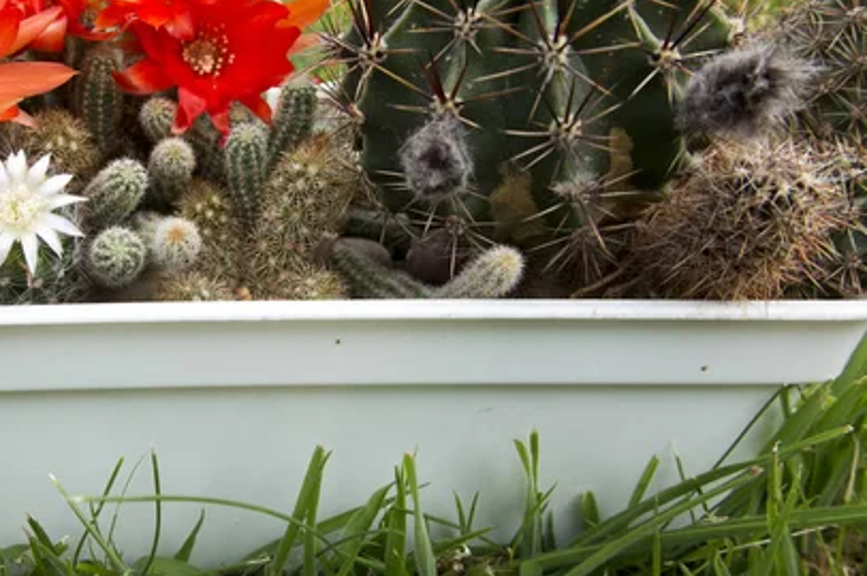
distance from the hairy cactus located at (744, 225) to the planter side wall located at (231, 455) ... 15.8 cm
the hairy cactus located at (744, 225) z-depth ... 47.2 cm
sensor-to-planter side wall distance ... 50.6 cm
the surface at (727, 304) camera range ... 48.2 cm
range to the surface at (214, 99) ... 51.9 cm
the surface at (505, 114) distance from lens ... 49.0 cm
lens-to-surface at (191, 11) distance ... 52.4 cm
